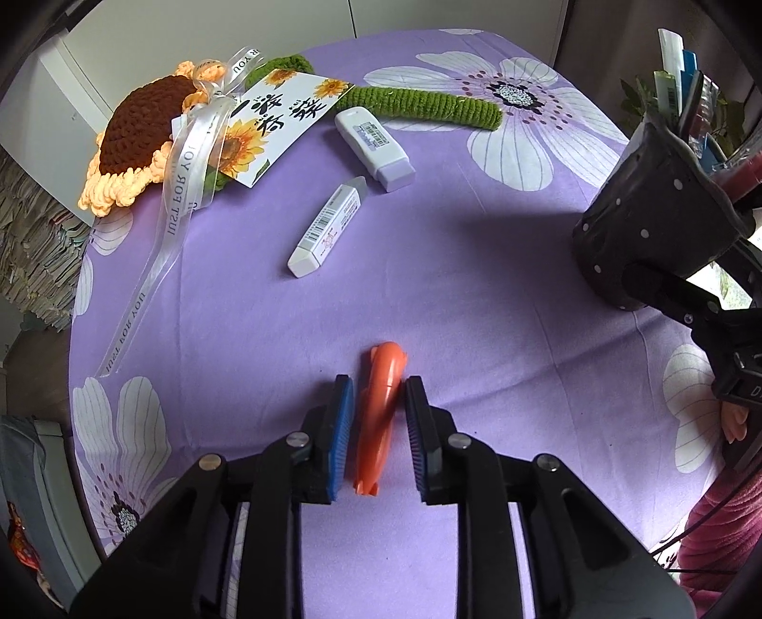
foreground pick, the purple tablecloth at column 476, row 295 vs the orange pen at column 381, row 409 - the orange pen
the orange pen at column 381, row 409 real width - 1.3 centimetres
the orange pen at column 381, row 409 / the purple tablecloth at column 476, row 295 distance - 7.0 centimetres
